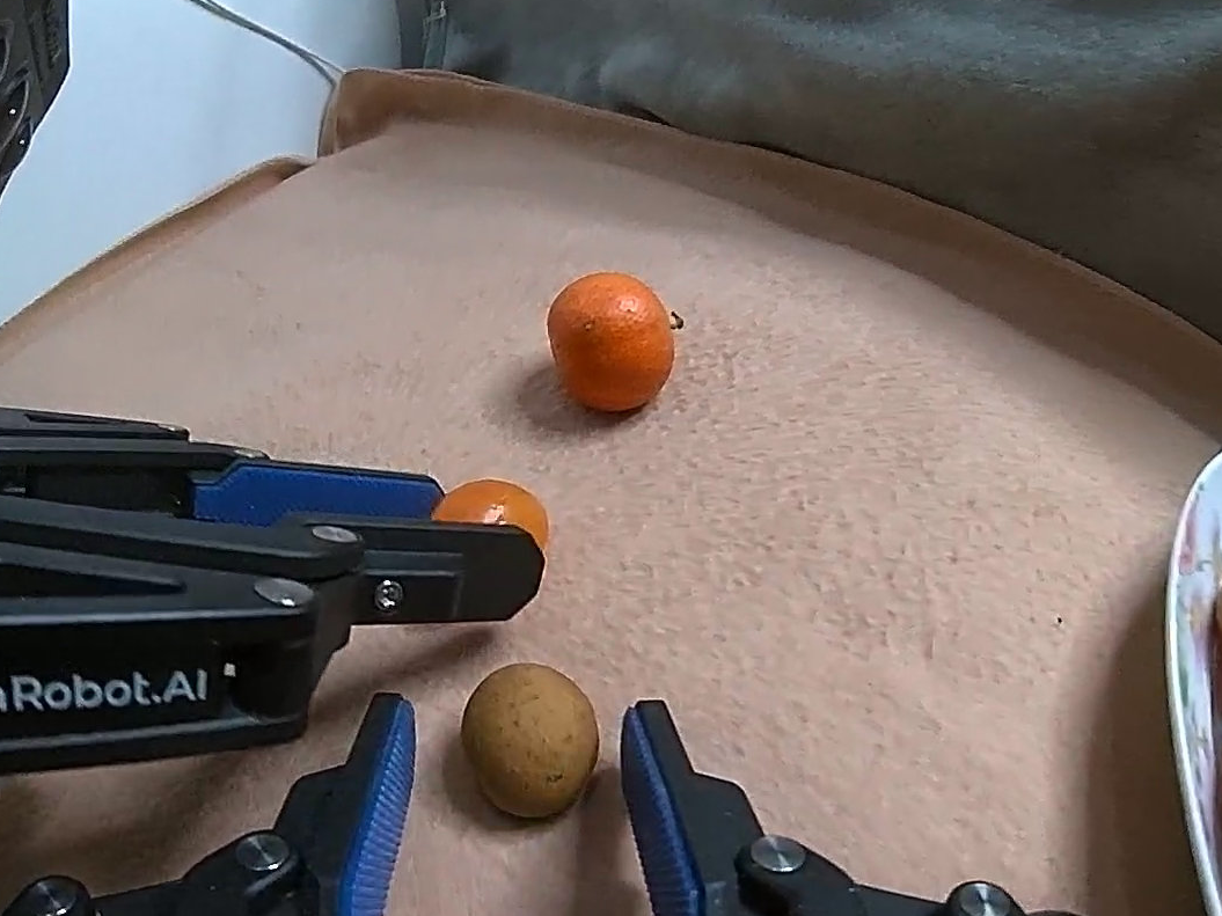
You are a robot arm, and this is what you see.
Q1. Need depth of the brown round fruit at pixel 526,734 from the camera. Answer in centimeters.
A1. 11.8 cm

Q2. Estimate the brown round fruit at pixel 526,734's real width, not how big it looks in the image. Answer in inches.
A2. 0.9 in

